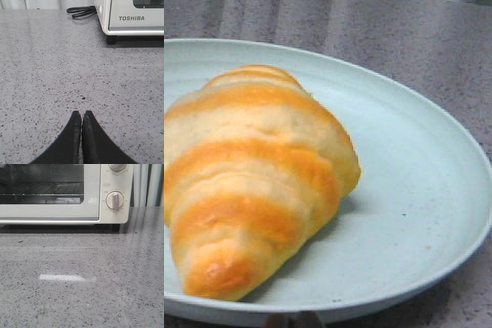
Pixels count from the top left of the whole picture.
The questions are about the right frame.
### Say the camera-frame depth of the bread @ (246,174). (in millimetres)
169 millimetres.

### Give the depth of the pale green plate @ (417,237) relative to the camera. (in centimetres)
21.1 centimetres.

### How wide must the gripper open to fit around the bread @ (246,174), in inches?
3.0 inches.

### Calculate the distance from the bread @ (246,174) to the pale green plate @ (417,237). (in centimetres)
8.3 centimetres.

